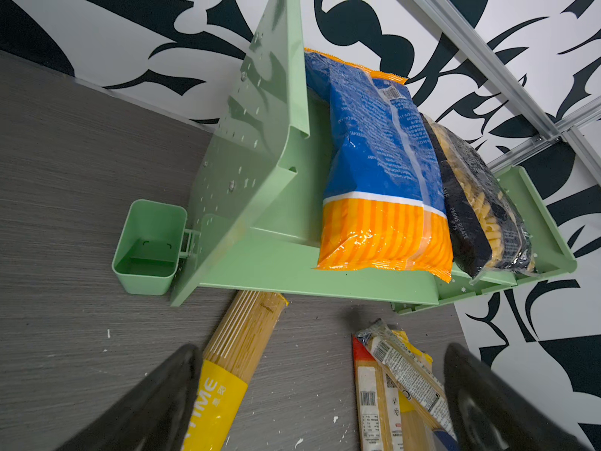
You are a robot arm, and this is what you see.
> Which way is the small green cup @ (x=145, y=282) from the fingertips, left or right, and how far?
[A] left: 201mm [B] right: 201mm
[A] left: 201mm
> Along the approach vector, what's the offset from the TCP to the small green cup @ (x=145, y=282)?
[A] 173mm [B] 82mm
[A] 173mm
